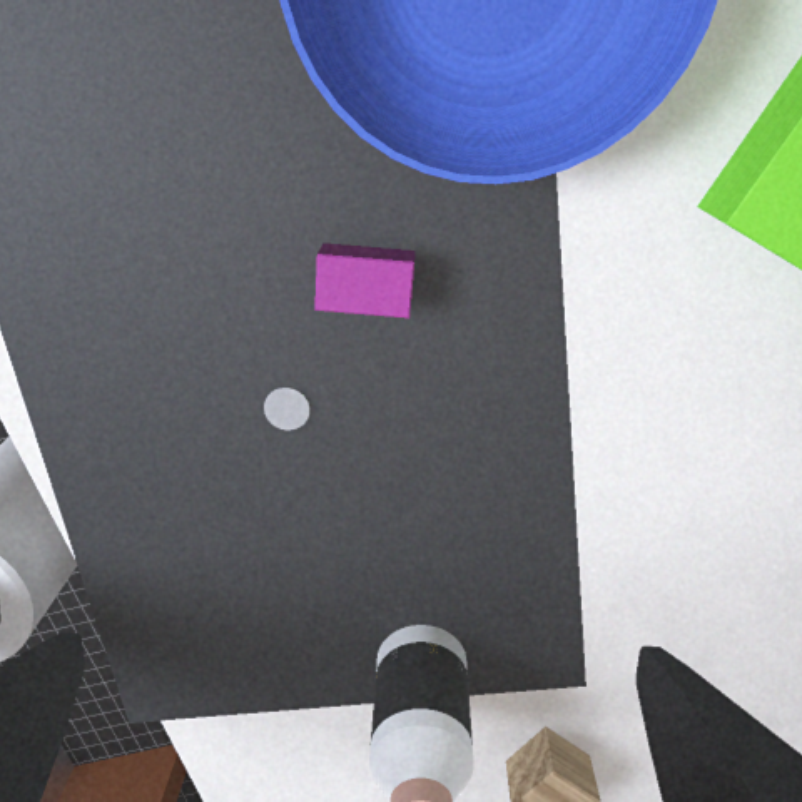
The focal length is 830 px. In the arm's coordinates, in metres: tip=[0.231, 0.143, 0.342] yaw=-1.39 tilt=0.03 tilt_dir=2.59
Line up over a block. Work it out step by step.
Block: pixel (365, 279)
Going straight down, the gripper lands at: (403, 246)
Error right in the image ≈ -0.017 m
Error up in the image ≈ -0.010 m
Image right, in the arm's axes = (cos(yaw), sin(yaw)) = (cos(-1.39), sin(-1.39)) = (0.180, -0.984)
Image up, in the arm's axes = (-sin(yaw), cos(yaw)) = (0.984, 0.180)
Move = error right × image right + error up × image up = -0.017 × (0.180, -0.984) + (-0.010) × (0.984, 0.180) = (-0.013, 0.015) m
Goal = tip + move = (0.231, 0.143) + (-0.013, 0.015) = (0.218, 0.158) m
Length of the move = √((-0.013)² + 0.015²) = 0.01985 m
Lined up before moving (within 0.02 m)? 0.01985 < 0.02, so yes
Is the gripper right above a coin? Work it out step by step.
Coin: pixel (286, 408)
Going straight down, the gripper lands at: (403, 246)
Error right in the image ≈ -0.058 m
Error up in the image ≈ -0.085 m
Image right, in the arm's axes = (cos(yaw), sin(yaw)) = (cos(-1.39), sin(-1.39)) = (0.180, -0.984)
Image up, in the arm's axes = (-sin(yaw), cos(yaw)) = (0.984, 0.180)
Move = error right × image right + error up × image up = -0.058 × (0.180, -0.984) + (-0.085) × (0.984, 0.180) = (-0.094, 0.042) m
Goal = tip + move = (0.231, 0.143) + (-0.094, 0.042) = (0.137, 0.185) m
Length of the move = √((-0.094)² + 0.042²) = 0.103 m
Lined up (within 0.02 m)? 0.103 ≥ 0.02, so no
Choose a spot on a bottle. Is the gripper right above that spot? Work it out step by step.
Bottle: pixel (421, 717)
Going straight down, the gripper lands at: (403, 246)
Error right in the image ≈ 0.016 m
Error up in the image ≈ -0.219 m
Image right, in the arm's axes = (cos(yaw), sin(yaw)) = (cos(-1.39), sin(-1.39)) = (0.180, -0.984)
Image up, in the arm's axes = (-sin(yaw), cos(yaw)) = (0.984, 0.180)
Move = error right × image right + error up × image up = 0.016 × (0.180, -0.984) + (-0.219) × (0.984, 0.180) = (-0.213, -0.055) m
Goal = tip + move = (0.231, 0.143) + (-0.213, -0.055) = (0.018, 0.088) m
Length of the move = √((-0.213)² + (-0.055)²) = 0.220 m
Lined up (within 0.02 m)? 0.220 ≥ 0.02, so no
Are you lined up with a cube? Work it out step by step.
Cube: pixel (550, 771)
Going straight down, the gripper lands at: (403, 246)
Error right in the image ≈ 0.092 m
Error up in the image ≈ -0.292 m
Image right, in the arm's axes = (cos(yaw), sin(yaw)) = (cos(-1.39), sin(-1.39)) = (0.180, -0.984)
Image up, in the arm's axes = (-sin(yaw), cos(yaw)) = (0.984, 0.180)
Move = error right × image right + error up × image up = 0.092 × (0.180, -0.984) + (-0.292) × (0.984, 0.180) = (-0.271, -0.143) m
Goal = tip + move = (0.231, 0.143) + (-0.271, -0.143) = (-0.040, 0.000) m
Length of the move = √((-0.271)² + (-0.143)²) = 0.306 m
Lined up (within 0.02 m)? 0.306 ≥ 0.02, so no
